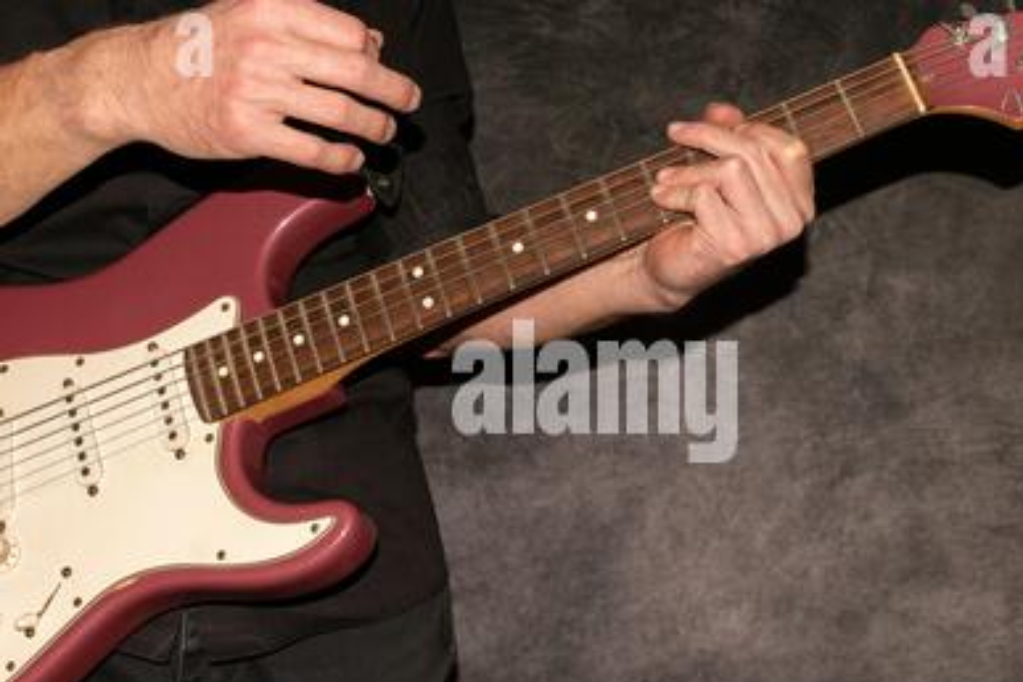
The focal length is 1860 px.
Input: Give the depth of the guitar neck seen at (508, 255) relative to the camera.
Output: ~1.086 meters
